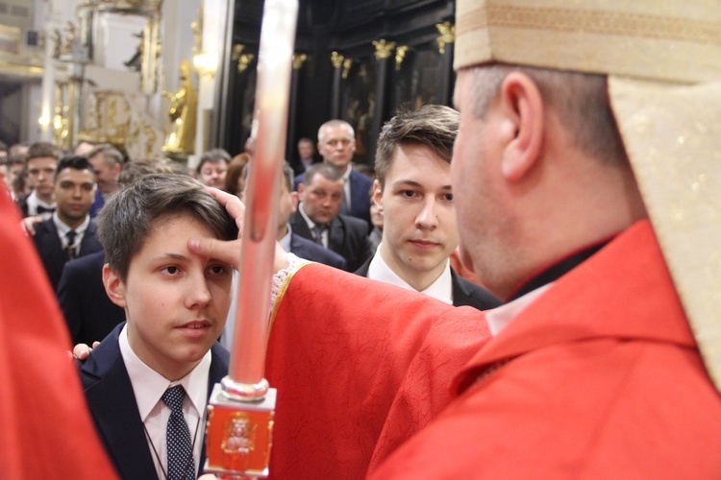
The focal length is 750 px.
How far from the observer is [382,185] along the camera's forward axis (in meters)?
2.78

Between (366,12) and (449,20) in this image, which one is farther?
(366,12)

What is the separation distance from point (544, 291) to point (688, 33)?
0.39 metres

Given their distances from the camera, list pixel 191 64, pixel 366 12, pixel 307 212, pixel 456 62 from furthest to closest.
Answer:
pixel 191 64
pixel 366 12
pixel 307 212
pixel 456 62

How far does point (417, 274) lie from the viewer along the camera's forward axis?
2.59m

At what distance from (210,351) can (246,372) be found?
121 centimetres

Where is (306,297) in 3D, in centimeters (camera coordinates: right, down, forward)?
(-13, 14, 179)

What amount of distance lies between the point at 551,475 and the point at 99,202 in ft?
19.9

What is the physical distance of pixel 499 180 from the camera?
1.07 m

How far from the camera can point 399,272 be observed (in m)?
2.62

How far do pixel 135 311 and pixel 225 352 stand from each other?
11.8 inches

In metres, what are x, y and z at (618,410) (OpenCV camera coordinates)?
(0.30, 0.20, 0.88)

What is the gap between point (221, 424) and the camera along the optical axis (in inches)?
31.9

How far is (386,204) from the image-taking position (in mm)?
2594

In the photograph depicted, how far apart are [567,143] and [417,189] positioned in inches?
60.3

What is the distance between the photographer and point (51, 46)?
24328mm

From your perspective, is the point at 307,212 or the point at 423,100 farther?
the point at 423,100

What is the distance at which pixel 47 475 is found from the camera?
73cm

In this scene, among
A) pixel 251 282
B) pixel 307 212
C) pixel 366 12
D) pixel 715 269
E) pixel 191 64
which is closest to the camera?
pixel 251 282

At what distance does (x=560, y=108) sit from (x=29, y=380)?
73 cm

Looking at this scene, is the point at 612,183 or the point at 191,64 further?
the point at 191,64

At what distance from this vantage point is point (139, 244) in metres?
1.88

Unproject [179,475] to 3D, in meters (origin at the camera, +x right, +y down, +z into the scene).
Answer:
(-0.42, 0.55, 1.74)
